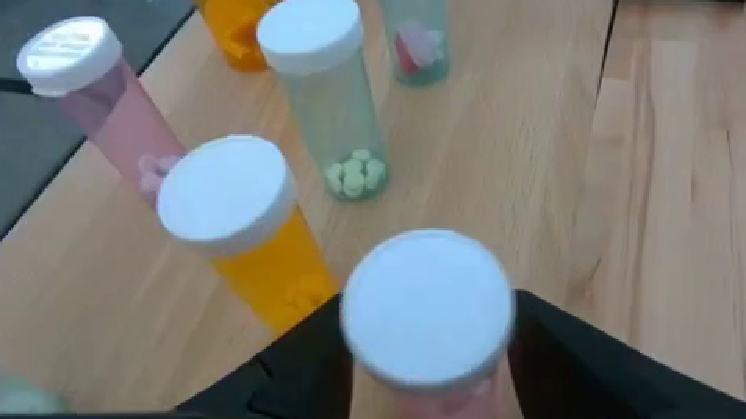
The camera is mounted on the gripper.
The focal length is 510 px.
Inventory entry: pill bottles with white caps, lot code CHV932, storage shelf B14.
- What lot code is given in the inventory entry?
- CHV932
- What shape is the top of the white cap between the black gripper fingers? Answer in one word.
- Round
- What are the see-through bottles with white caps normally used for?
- They are normally used to hold pills or other medicine.
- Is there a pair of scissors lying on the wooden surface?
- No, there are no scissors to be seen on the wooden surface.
